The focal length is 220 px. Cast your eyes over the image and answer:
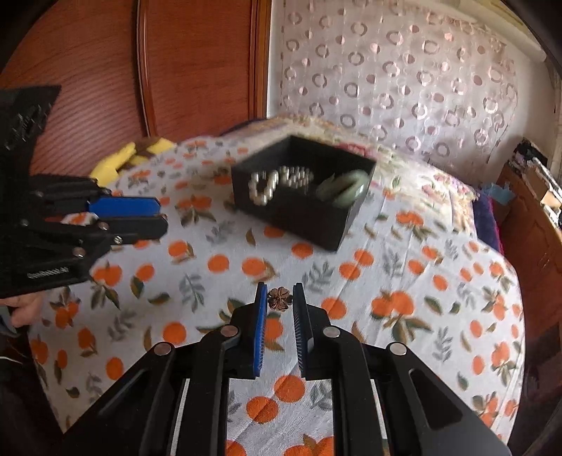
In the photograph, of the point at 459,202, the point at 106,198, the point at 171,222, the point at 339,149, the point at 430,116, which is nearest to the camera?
the point at 106,198

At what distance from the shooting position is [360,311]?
0.166m

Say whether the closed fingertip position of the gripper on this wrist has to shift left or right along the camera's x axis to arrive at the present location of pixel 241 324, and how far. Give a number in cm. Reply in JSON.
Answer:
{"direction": "left", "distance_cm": 1.7}

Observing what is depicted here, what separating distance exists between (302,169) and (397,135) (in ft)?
6.140

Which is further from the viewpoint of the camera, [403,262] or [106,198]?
[403,262]

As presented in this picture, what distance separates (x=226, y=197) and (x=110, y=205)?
0.155 metres

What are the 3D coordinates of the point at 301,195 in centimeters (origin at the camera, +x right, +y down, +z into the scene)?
(1.8, -3.5, 18.4)

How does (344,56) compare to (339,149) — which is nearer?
(339,149)

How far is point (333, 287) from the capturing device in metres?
0.182

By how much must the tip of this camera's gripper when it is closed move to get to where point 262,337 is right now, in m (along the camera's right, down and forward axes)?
(-0.008, 0.005, -0.046)

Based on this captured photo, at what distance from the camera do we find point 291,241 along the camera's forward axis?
0.716ft

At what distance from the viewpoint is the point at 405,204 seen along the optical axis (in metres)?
0.276

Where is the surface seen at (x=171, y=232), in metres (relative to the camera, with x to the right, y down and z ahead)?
(-0.121, -0.005, 0.220)

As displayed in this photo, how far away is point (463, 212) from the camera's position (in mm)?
750

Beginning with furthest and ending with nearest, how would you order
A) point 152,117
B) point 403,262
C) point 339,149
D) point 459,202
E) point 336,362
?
point 459,202 → point 152,117 → point 339,149 → point 403,262 → point 336,362

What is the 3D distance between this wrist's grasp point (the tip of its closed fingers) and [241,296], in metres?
0.057

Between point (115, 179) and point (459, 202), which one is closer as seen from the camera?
point (115, 179)

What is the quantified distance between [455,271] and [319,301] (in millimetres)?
179

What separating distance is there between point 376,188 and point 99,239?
32.9cm

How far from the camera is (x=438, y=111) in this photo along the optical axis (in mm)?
1237

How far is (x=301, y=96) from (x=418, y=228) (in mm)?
2141

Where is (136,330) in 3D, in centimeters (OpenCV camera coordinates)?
(-12.1, 7.9, 14.0)

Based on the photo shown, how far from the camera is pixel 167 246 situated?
0.206 metres

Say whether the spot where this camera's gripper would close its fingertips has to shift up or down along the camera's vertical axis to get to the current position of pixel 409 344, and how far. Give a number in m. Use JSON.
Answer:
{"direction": "down", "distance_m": 0.054}

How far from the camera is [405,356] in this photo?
6.1 centimetres

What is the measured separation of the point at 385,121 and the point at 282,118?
104.6 centimetres

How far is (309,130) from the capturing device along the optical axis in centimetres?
116.9
